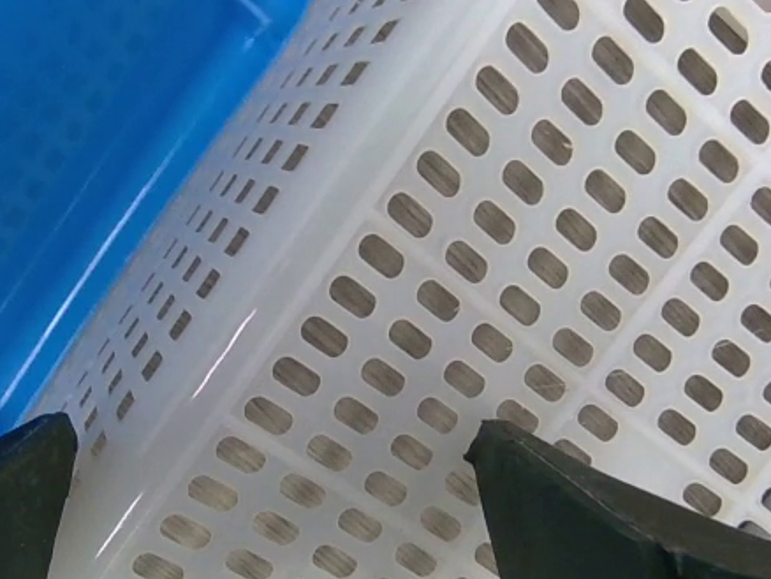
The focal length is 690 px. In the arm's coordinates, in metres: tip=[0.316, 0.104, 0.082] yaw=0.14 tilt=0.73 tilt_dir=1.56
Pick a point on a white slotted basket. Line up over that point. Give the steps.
White slotted basket: at (534, 183)
Going straight down, the gripper lands at: (274, 433)
Error right in the image ≈ 0.043 m
Error up in the image ≈ 0.050 m
Image right, in the arm's axes = (cos(yaw), sin(yaw)) = (cos(0.14), sin(0.14)) = (0.990, 0.140)
Image up, in the arm's axes = (-sin(yaw), cos(yaw)) = (-0.140, 0.990)
Move = error right * image right + error up * image up = 0.043 * (0.990, 0.140) + 0.050 * (-0.140, 0.990) = (0.036, 0.056) m
Target = tip + move = (0.316, 0.104) + (0.036, 0.056) = (0.352, 0.160) m
Length of the move = sqrt(0.036^2 + 0.056^2) = 0.067 m
Lined up before moving (within 0.02 m)? 0.067 >= 0.02, so no
